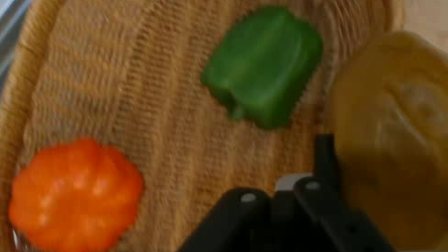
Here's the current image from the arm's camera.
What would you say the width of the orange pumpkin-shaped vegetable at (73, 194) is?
The true width of the orange pumpkin-shaped vegetable at (73, 194) is 7.8 cm.
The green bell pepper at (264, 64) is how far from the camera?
The camera is separated from the green bell pepper at (264, 64) by 36.8 cm.
